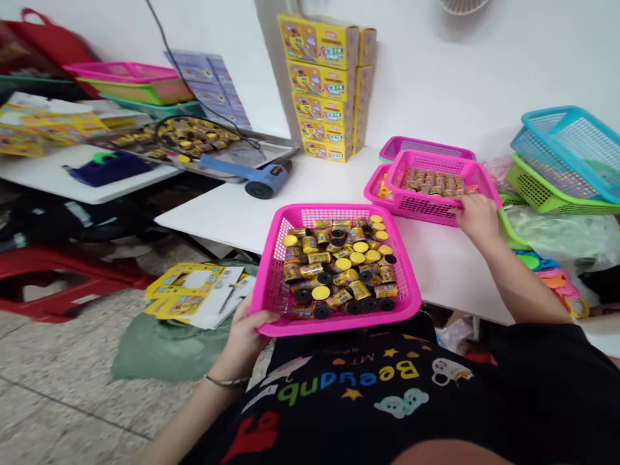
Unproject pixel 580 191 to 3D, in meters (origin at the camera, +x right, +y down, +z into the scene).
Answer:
(0.599, -0.126, 0.293)

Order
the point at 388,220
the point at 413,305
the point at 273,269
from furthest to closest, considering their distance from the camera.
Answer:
the point at 388,220 → the point at 273,269 → the point at 413,305

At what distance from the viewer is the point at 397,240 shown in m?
0.408

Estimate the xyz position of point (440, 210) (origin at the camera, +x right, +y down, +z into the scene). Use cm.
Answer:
(29.0, -6.6, 40.3)

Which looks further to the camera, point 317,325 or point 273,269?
point 273,269

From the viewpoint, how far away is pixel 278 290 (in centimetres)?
40.2

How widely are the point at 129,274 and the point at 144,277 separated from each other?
3.12 inches

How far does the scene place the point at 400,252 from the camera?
0.389 metres

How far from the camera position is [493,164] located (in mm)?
515

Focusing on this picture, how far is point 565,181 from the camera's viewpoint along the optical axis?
31.1cm

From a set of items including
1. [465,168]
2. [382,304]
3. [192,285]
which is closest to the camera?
[382,304]

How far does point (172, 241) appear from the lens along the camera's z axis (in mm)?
1650

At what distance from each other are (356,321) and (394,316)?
0.059 meters

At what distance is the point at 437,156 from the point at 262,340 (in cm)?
75.9

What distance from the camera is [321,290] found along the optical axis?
1.290ft

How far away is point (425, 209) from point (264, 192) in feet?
1.528

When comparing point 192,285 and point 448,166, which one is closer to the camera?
point 448,166

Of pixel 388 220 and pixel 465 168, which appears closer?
pixel 388 220

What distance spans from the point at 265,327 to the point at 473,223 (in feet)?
1.333

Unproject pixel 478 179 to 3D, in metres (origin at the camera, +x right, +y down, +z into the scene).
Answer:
(0.508, -0.221, 0.508)

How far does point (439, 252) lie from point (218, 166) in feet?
2.206

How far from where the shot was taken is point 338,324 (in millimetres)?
316

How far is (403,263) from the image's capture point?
36.9 cm
